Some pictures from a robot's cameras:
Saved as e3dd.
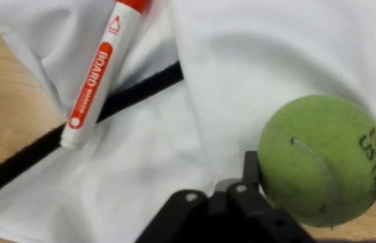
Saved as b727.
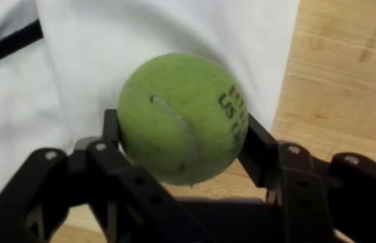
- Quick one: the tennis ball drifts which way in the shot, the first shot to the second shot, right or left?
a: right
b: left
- b
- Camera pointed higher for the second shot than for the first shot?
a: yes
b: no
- b
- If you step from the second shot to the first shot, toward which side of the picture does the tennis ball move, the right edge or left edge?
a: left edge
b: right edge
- b
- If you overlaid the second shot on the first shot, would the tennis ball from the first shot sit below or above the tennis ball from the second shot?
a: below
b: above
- a
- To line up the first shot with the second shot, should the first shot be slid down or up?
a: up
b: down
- a
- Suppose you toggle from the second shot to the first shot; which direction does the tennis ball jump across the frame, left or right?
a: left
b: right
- b
